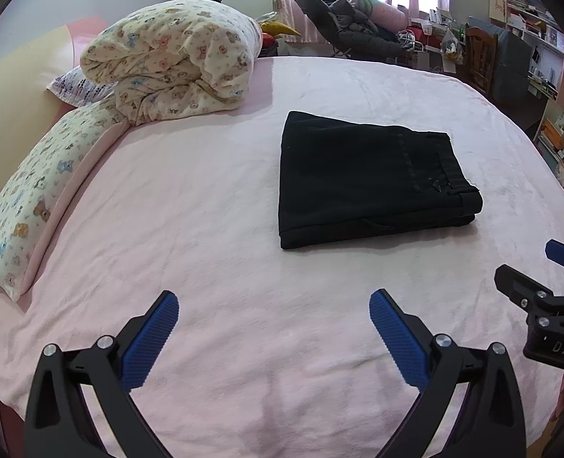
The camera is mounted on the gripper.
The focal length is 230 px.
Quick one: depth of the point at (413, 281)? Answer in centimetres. 24.1 centimetres
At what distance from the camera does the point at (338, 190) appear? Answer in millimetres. 279 millimetres
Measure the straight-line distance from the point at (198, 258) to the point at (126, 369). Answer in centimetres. 22.2 centimetres
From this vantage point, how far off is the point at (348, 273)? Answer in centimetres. 25.3 centimetres
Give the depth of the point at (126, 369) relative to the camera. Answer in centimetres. 5.7 centimetres
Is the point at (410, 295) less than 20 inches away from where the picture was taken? yes
